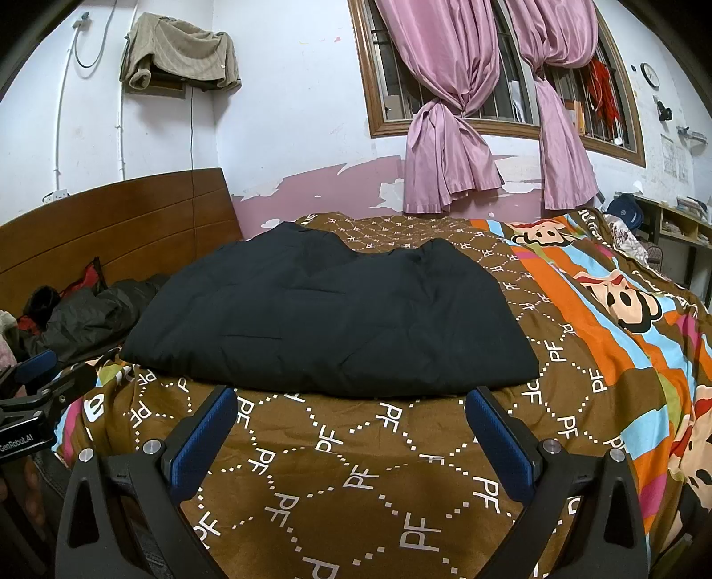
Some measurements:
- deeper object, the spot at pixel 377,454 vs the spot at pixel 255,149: spot at pixel 255,149
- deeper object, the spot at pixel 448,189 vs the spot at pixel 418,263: spot at pixel 448,189
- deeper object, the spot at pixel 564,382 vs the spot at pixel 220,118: spot at pixel 220,118
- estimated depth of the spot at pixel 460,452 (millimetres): 235
